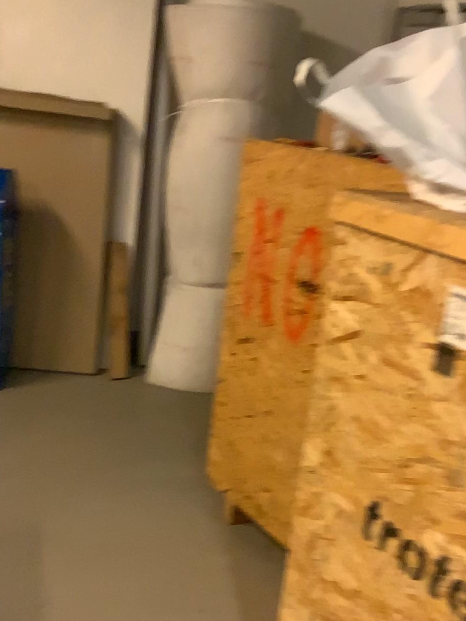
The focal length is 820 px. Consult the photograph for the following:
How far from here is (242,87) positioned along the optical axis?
418 centimetres

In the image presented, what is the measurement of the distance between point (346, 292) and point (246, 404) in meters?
1.24

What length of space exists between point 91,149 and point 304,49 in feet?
4.48

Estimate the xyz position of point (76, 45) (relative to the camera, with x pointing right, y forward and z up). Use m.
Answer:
(-0.83, 4.48, 1.40)

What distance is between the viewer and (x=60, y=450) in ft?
11.8

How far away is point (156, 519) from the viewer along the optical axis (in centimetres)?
308

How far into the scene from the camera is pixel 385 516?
5.29 feet

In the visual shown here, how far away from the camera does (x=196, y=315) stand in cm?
441

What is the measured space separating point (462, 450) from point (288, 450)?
51.8 inches

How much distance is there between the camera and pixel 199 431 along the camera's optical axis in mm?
3952

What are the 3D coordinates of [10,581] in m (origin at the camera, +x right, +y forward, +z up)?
(-0.70, 2.58, -0.86)

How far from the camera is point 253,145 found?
9.37 feet

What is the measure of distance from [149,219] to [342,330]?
311 centimetres

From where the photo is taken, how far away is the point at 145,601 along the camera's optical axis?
8.41 ft

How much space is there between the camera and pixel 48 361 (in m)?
4.55

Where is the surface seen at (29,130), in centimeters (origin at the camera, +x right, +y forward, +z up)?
(-105, 436, 93)

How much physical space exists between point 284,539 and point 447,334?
1.50m
